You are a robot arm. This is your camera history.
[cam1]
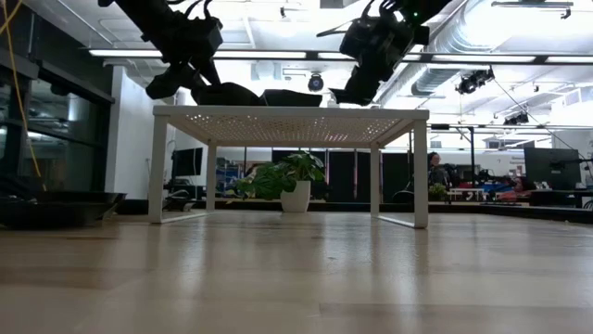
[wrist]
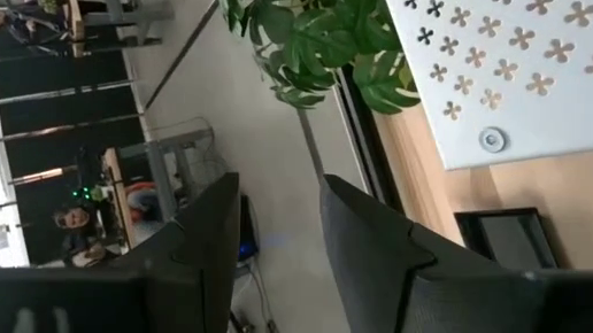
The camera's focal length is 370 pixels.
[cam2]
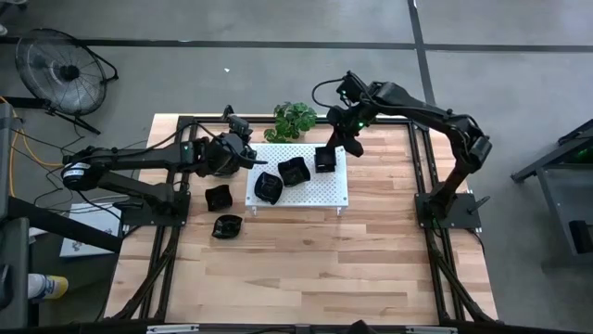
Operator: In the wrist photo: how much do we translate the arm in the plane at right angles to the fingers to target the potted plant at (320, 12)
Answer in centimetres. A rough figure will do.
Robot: 4 cm to the right and 4 cm up
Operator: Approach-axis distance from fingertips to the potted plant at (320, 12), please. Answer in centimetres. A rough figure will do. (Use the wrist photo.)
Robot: around 19 cm
